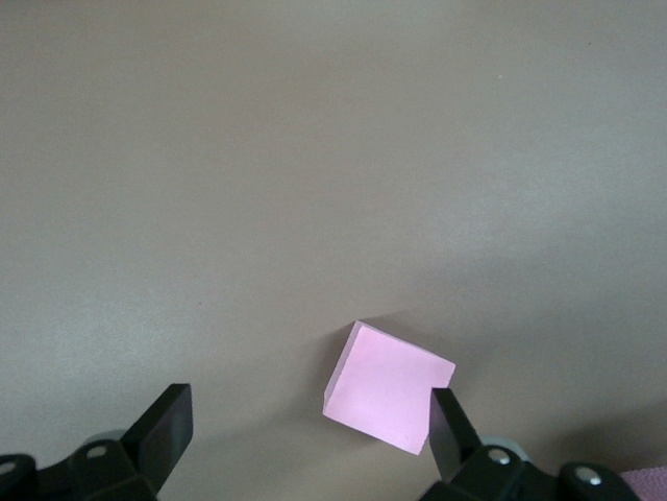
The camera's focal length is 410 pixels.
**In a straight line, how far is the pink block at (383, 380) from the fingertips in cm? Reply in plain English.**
9.0 centimeters away.

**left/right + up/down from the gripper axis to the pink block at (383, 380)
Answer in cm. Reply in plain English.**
You'd move 3.8 centimeters right and 2.1 centimeters down.

